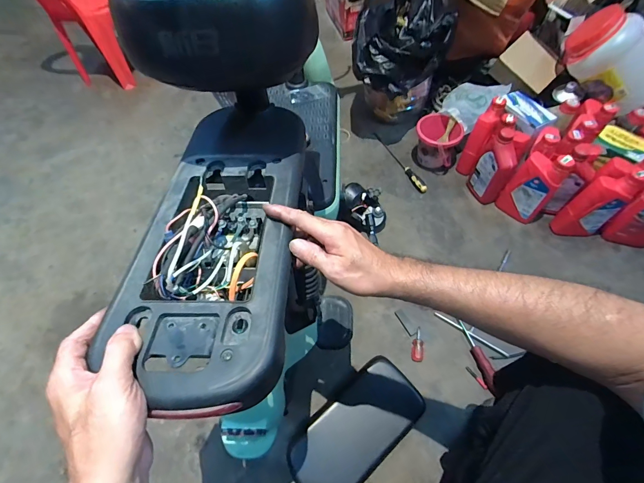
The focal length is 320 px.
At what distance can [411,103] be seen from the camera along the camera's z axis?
4.192 feet

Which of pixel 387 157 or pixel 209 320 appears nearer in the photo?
pixel 209 320

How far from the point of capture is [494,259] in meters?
0.918

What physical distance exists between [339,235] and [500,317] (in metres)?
0.175

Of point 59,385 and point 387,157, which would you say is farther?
point 387,157

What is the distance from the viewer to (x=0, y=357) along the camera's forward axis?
0.855 metres

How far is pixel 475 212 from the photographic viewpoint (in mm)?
1048

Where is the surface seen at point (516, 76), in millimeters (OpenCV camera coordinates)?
(676, -572, 1095)

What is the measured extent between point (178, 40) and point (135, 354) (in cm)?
29.3

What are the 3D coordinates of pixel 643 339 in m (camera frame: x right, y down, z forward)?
(0.260, 0.079, 0.246)

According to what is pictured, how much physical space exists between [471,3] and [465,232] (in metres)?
0.746

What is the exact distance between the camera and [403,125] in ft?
4.434

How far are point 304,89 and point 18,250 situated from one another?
1062 millimetres

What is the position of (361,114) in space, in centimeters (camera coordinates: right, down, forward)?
(17.0, -53.9, 135.6)

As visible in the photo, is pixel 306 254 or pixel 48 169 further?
pixel 48 169

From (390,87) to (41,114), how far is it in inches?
63.04

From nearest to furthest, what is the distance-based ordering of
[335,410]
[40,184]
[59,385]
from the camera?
[59,385] → [335,410] → [40,184]

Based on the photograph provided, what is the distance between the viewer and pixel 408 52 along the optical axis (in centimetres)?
101.5

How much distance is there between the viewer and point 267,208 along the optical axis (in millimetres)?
358

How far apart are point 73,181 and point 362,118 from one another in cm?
115.7

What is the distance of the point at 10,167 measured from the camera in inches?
52.91

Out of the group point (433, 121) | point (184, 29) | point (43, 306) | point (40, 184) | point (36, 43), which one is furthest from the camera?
point (36, 43)

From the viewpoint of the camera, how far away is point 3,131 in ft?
4.891
